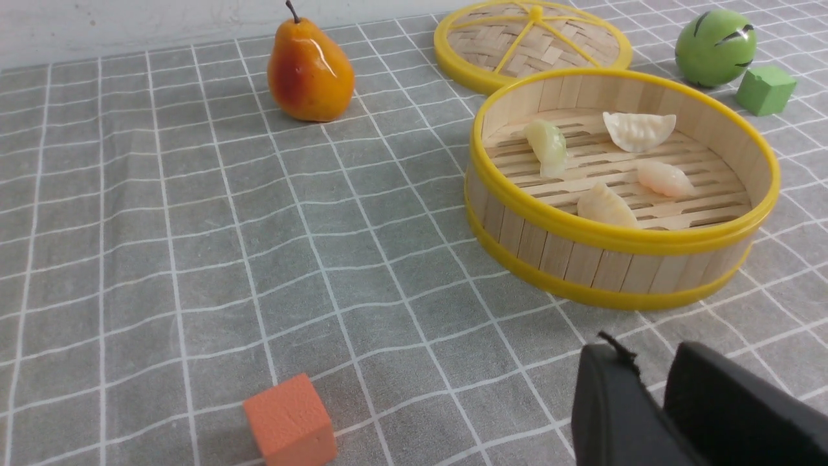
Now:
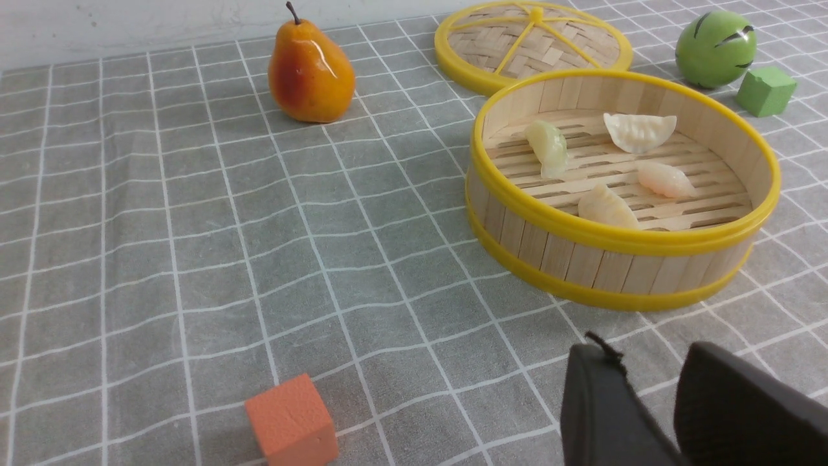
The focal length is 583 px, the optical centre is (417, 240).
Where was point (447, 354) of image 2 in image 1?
[446, 353]
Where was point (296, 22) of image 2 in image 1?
[295, 21]
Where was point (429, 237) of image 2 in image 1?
[428, 236]
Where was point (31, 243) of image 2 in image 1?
[29, 243]
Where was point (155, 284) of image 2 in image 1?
[153, 284]
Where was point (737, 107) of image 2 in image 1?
[737, 106]
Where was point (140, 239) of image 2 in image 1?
[138, 238]
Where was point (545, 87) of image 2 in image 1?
[545, 85]
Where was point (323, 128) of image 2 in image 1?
[322, 127]
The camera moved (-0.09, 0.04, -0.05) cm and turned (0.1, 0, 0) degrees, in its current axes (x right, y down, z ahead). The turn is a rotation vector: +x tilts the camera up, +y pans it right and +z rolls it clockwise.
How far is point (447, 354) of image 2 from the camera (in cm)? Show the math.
In image 1: (446, 353)
Lens distortion: small
Corrected for the turn = (446, 353) rotated by (-0.1, 0, 0) degrees = (446, 354)
Disparity in x = 446 - 447 = -1 px, too small to triangulate
Estimated depth: about 36.7 cm
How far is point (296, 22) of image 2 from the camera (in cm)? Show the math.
In image 1: (295, 21)
Lens distortion: small
Corrected for the turn = (295, 21) rotated by (-0.1, 0, 0) degrees = (295, 22)
Disparity in x = 295 - 296 = -1 px, too small to triangulate
Estimated depth: about 50.8 cm
